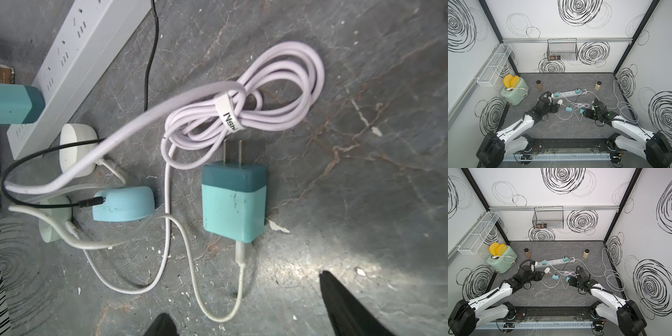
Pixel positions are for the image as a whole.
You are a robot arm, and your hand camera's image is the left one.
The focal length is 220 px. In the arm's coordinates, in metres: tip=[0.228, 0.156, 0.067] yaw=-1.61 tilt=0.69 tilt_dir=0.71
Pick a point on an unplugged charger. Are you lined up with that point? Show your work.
Unplugged charger: pixel (233, 201)
Spot straight below the gripper: (302, 234)
Gap right in the picture ≈ -0.039 m
Gap up in the picture ≈ 0.023 m
Picture right, in the arm's axes = (cos(yaw), sin(yaw)) = (cos(-1.61), sin(-1.61)) = (-0.039, -0.999)
Picture up, in the arm's axes = (-sin(yaw), cos(yaw)) = (0.999, -0.039)
Move = gap right × picture right + gap up × picture up = -0.039 × (-0.039, -0.999) + 0.023 × (0.999, -0.039) = (0.024, 0.038) m
Target = tip + move = (0.228, 0.156) + (0.024, 0.038) = (0.252, 0.194) m
Distance to move = √(0.024² + 0.038²) = 0.045 m
Lined up (within 0.02 m)? 0.045 ≥ 0.02, so no
